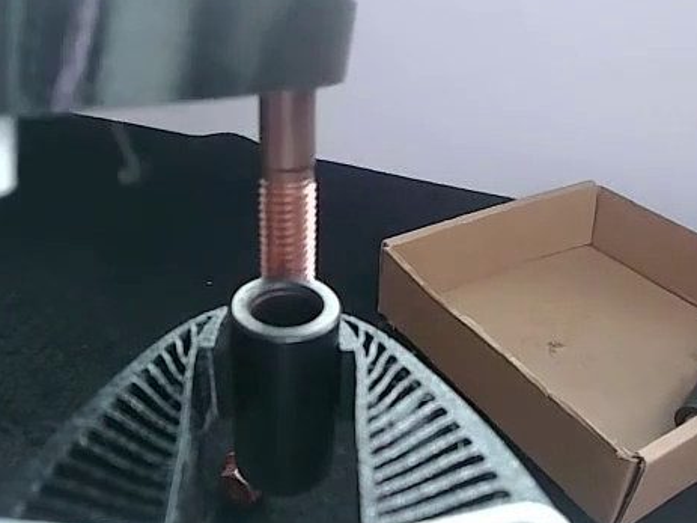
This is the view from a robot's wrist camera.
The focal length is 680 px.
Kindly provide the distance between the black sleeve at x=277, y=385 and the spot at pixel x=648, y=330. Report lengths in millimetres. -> ~290 millimetres
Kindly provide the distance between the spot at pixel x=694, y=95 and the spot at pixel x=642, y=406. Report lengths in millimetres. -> ~202 millimetres
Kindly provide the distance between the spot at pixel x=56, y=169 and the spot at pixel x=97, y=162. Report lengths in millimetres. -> ~30 millimetres
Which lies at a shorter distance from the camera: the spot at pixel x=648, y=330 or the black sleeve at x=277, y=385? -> The black sleeve at x=277, y=385
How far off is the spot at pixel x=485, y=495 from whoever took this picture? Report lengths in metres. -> ~0.088 metres
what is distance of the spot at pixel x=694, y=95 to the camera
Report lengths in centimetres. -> ~41.1 centimetres
